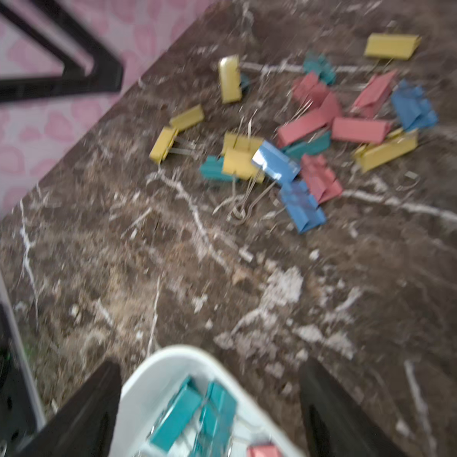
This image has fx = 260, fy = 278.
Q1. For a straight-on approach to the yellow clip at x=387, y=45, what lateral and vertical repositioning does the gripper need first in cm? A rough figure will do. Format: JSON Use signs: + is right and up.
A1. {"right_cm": 22, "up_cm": 14}

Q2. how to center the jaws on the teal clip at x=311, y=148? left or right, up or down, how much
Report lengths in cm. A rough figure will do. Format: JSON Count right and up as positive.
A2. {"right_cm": 12, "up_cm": 3}

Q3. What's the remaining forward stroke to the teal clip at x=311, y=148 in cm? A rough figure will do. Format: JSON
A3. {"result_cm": 24}

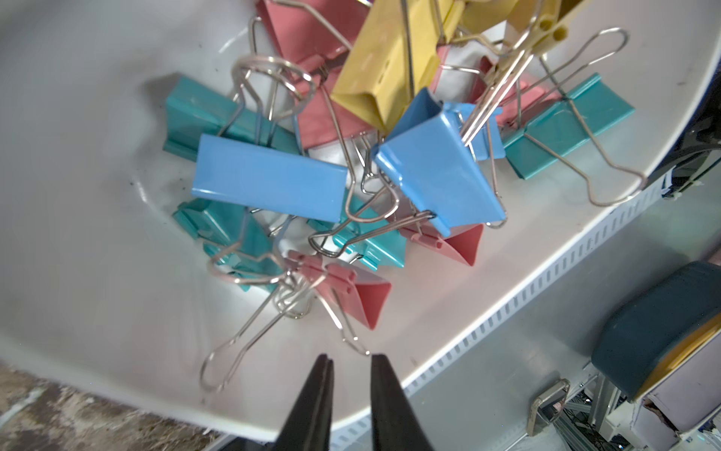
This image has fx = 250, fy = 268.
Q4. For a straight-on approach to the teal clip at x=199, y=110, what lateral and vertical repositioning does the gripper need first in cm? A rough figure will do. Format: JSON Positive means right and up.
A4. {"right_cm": -5, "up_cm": 8}

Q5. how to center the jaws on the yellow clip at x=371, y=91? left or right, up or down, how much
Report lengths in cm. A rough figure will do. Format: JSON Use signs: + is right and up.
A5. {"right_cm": 1, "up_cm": 9}

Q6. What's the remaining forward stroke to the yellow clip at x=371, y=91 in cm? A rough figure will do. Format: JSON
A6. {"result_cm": 2}

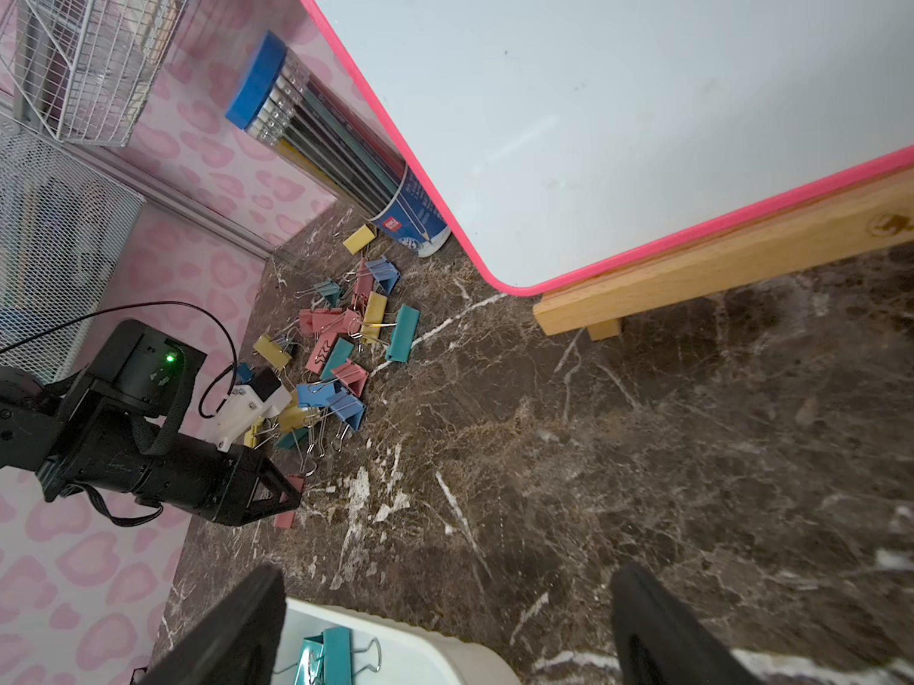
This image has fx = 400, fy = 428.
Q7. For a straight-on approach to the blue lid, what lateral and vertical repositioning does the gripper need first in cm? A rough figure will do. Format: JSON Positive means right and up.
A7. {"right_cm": -12, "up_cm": 14}

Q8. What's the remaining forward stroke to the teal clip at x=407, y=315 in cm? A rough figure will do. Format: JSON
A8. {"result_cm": 31}

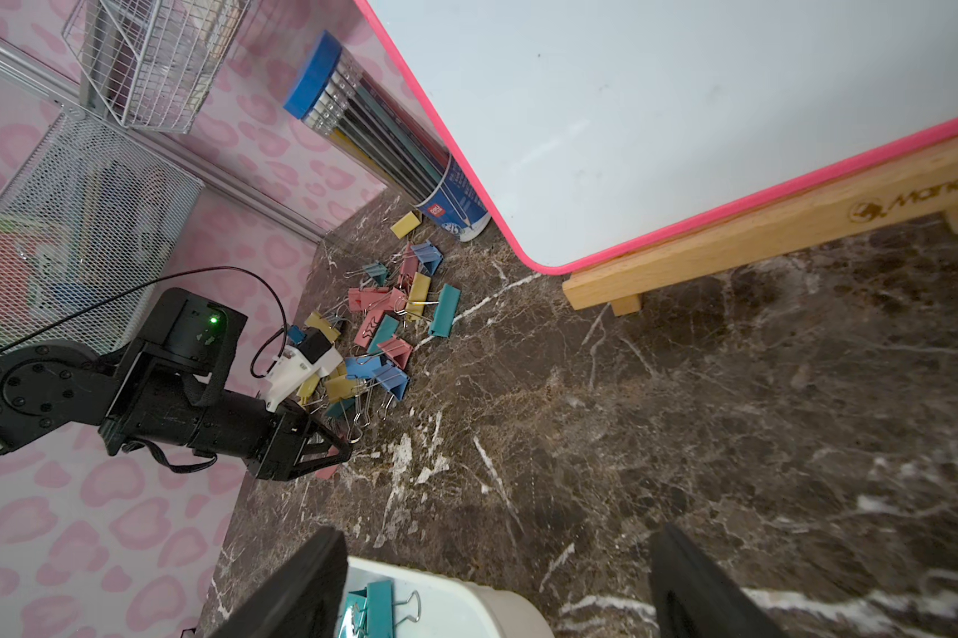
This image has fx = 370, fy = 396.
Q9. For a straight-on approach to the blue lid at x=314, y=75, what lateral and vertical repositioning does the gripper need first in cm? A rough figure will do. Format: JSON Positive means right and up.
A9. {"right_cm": -14, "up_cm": 13}

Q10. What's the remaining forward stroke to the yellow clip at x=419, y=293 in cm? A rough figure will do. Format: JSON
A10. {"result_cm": 36}

